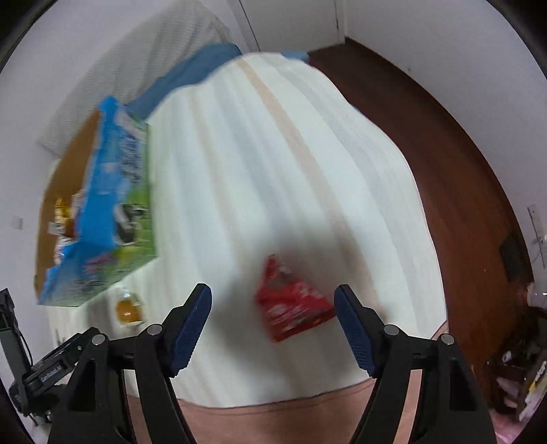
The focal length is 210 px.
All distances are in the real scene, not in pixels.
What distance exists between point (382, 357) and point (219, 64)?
1147 mm

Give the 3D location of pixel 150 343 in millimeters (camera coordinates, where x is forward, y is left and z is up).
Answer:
(63, 48, -44)

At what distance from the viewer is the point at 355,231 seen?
16.3 centimetres

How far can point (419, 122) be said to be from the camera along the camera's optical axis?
1.00 metres

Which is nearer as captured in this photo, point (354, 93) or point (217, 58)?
point (217, 58)

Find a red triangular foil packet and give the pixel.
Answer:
(291, 307)

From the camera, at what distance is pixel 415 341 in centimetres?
6.4

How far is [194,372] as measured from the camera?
179 millimetres

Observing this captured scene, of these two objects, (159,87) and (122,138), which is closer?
(122,138)

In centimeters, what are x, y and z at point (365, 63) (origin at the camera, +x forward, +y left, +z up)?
(120.6, -76.2, 141.1)

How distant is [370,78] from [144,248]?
1.75 meters

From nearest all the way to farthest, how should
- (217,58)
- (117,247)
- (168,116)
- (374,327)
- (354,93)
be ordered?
1. (374,327)
2. (117,247)
3. (168,116)
4. (217,58)
5. (354,93)

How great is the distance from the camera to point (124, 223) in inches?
7.52

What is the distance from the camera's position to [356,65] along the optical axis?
1.21 meters

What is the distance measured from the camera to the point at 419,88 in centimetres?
103.4

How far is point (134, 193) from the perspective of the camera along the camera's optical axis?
0.722 feet

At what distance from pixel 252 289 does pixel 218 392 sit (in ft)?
0.41

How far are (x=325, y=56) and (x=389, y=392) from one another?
6.691 ft
